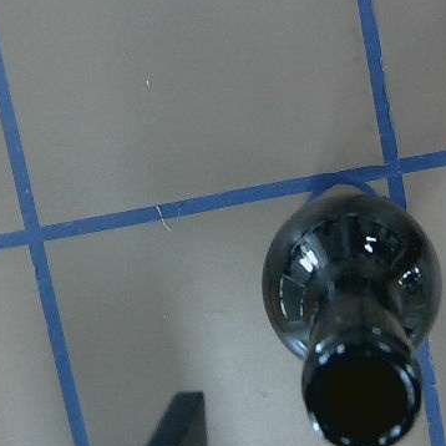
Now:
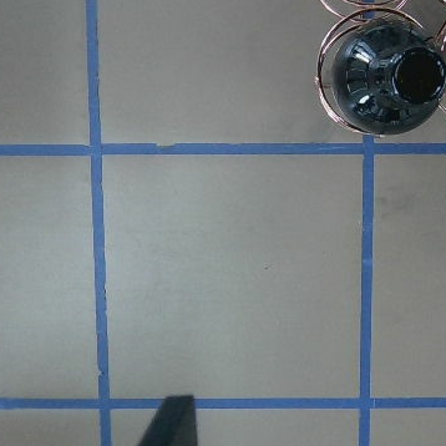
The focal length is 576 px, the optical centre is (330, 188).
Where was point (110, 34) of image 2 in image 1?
[392, 6]
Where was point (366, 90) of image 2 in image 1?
out of view
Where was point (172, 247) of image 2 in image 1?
out of view
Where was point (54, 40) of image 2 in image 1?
[317, 29]
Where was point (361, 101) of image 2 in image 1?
out of view
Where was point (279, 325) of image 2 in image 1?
out of view
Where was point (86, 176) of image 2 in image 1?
hidden
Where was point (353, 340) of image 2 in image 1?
out of view
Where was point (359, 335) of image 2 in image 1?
out of view
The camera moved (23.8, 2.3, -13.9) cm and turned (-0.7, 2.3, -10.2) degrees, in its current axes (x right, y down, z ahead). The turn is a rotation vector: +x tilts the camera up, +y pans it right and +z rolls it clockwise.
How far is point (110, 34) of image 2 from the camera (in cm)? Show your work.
Same point in image 1: (392, 6)
Lens distortion: small
With the camera's turn undone = (392, 6) rotated by (0.7, -2.3, 10.2) degrees = (401, 11)
Disparity in x = 401 − 110 = 291 px
Pixels from centre = 401 − 330 = 71 px
Depth = (focal length × move right − pixels from centre × move ahead) ÷ disparity = (576 × 23.8 − 71 × (-13.9)) ÷ 291 = (13708.8 − (-986.9)) ÷ 291 = 14695.7 ÷ 291 = 50.5 cm
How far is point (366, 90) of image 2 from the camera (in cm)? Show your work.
Same point in image 1: out of view, so can't triangulate
Depth by eye ≈ 33.7 cm
